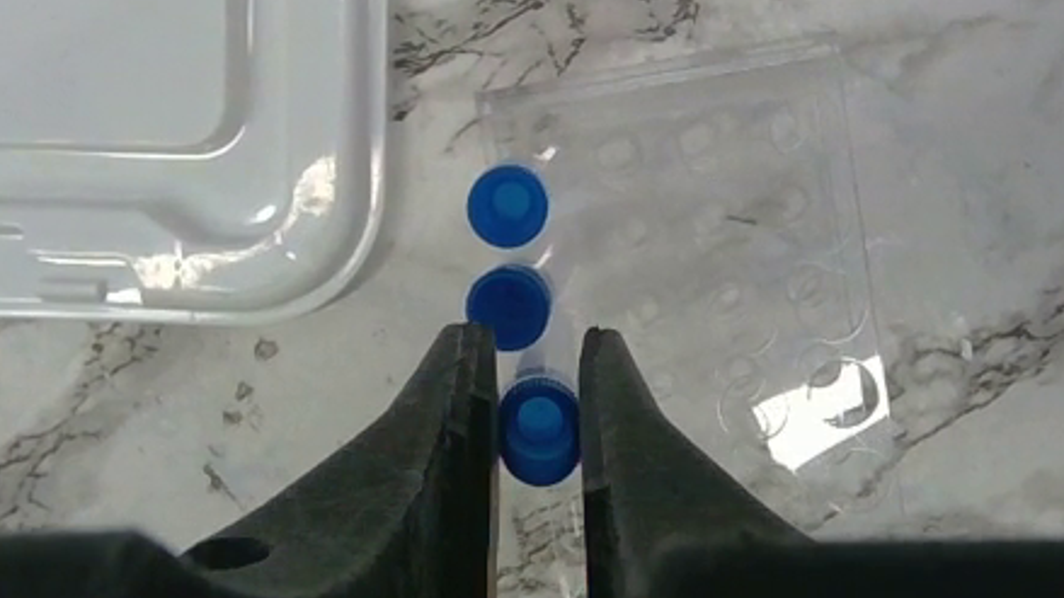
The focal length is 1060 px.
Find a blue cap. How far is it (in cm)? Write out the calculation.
Position in the image: (507, 199)
Edge pixels: (507, 165), (507, 248)
Size in the image = 248 - 165 = 83 px
Actual size ≈ 1.3 cm
Distance from the camera = focal length · actual size / size in the image = 1060 · 1.3 / 83 = 16.6 cm
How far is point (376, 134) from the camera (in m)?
0.24
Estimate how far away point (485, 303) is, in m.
0.16
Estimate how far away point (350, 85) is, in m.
0.23
